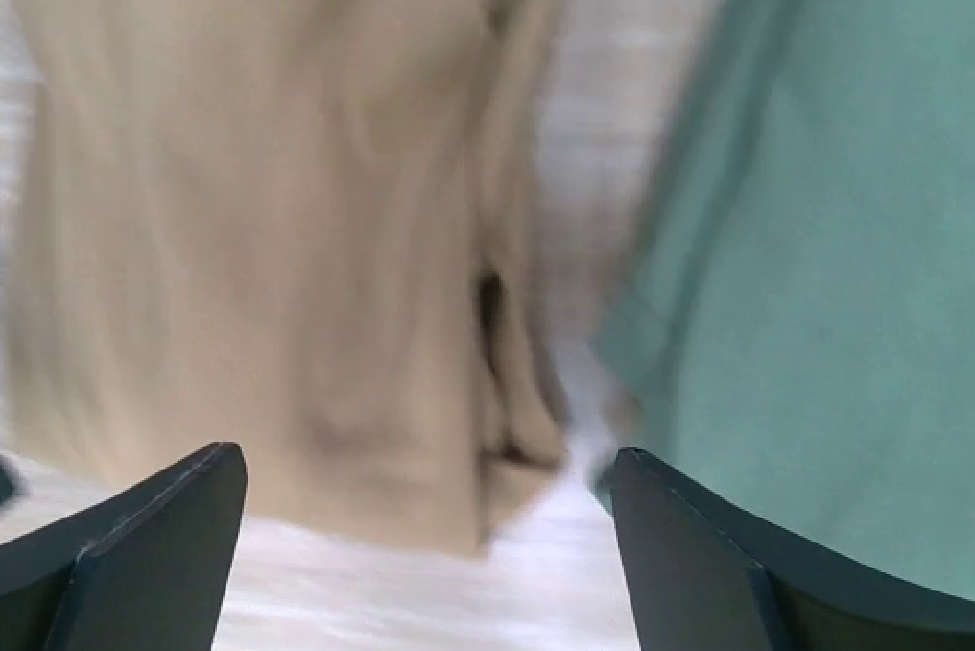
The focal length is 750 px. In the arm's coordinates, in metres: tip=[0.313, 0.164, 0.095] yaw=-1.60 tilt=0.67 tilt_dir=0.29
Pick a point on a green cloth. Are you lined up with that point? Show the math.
Green cloth: pixel (824, 335)
Going straight down, the gripper lands at: (476, 391)
Offset right in the image ≈ 0.081 m
Offset up in the image ≈ 0.021 m
Image right, in the arm's axes = (cos(yaw), sin(yaw)) = (cos(-1.60), sin(-1.60)) = (-0.029, -1.000)
Image up, in the arm's axes = (-sin(yaw), cos(yaw)) = (1.000, -0.029)
Move = offset right × image right + offset up × image up = 0.081 × (-0.029, -1.000) + 0.021 × (1.000, -0.029) = (0.019, -0.082) m
Target = tip + move = (0.313, 0.164) + (0.019, -0.082) = (0.332, 0.082) m
Distance to move = √(0.019² + (-0.082)²) = 0.084 m
Lined up (within 0.02 m)? 0.084 ≥ 0.02, so no
